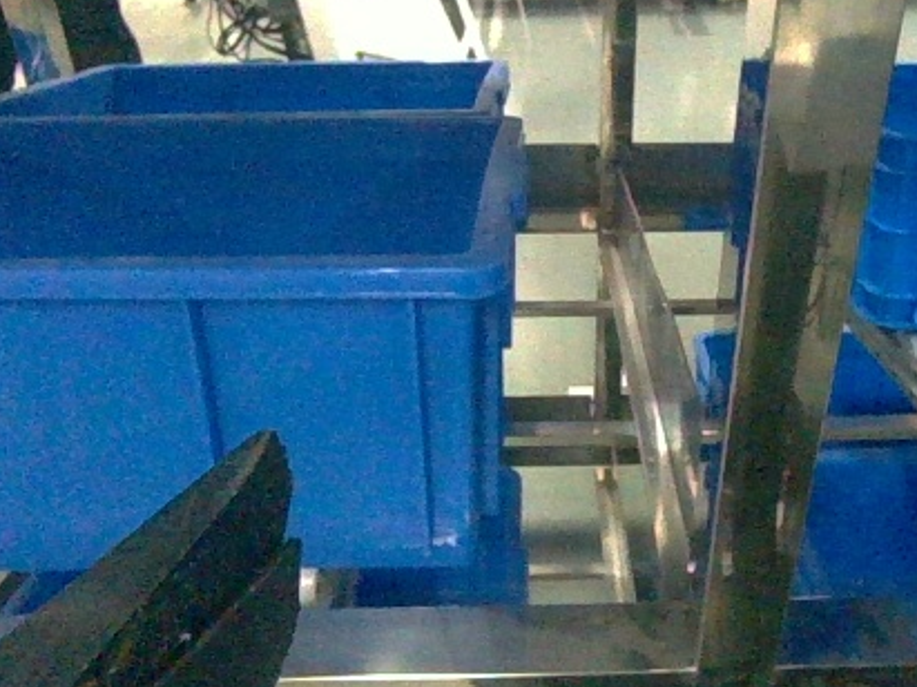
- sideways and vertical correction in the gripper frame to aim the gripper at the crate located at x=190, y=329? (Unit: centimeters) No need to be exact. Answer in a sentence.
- The alignment correction needed for the crate located at x=190, y=329 in gripper coordinates is 18 cm to the left and 17 cm down.
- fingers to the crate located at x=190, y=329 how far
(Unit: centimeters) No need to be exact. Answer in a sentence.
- The distance from the fingertips to the crate located at x=190, y=329 is 35 cm.
